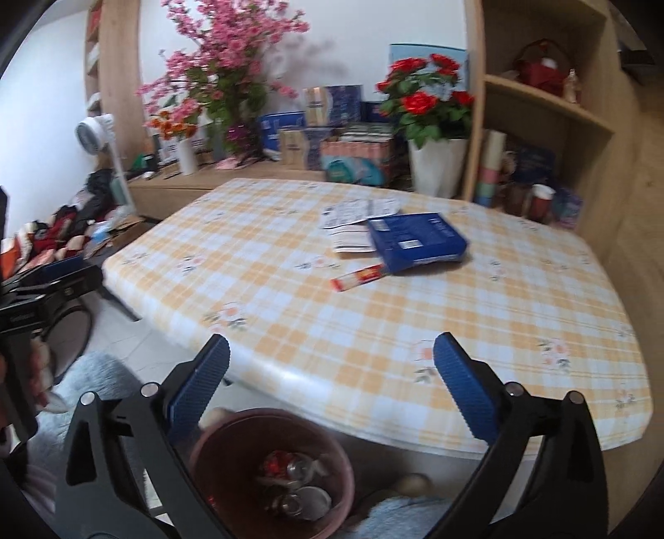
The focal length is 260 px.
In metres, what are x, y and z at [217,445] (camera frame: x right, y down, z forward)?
(-0.202, 0.315, 0.333)

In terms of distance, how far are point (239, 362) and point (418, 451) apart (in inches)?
9.16

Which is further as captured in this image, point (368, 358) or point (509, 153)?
point (509, 153)

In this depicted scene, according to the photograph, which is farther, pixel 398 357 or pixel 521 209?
pixel 521 209

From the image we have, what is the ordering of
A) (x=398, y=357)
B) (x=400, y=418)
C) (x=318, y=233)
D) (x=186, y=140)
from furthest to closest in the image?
(x=186, y=140)
(x=318, y=233)
(x=398, y=357)
(x=400, y=418)

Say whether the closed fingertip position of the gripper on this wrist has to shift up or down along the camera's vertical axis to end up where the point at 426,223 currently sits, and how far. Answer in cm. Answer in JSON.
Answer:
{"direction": "up", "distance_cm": 11.4}

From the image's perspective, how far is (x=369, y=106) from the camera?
31.14 inches

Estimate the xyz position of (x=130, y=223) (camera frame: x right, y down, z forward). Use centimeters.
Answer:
(-95.0, -20.0, 91.6)

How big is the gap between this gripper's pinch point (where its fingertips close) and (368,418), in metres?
0.16

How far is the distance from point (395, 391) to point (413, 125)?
22.30 inches

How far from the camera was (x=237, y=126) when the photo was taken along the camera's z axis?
3.336ft

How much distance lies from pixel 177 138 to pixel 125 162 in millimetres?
795

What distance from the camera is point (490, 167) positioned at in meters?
0.55

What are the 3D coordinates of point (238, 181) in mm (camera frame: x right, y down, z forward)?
(-327, -292, 810)

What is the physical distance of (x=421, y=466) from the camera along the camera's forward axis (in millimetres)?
503

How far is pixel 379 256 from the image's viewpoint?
1.367 feet

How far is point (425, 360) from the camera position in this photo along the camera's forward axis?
0.885ft

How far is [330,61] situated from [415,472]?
1.45 metres

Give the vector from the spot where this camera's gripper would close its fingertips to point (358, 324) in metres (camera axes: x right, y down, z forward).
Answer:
(0.032, 0.037, 0.191)

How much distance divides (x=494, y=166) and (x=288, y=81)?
0.94 meters

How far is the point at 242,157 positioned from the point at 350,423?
1196 mm

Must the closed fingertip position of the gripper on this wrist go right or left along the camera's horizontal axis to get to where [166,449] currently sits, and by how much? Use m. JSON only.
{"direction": "left", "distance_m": 0.043}

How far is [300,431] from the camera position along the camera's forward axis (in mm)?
382

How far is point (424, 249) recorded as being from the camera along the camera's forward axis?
14.71 inches

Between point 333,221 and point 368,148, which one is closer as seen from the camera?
point 333,221

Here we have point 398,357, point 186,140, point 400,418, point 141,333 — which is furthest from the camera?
point 186,140

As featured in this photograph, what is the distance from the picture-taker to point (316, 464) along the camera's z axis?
0.46 meters
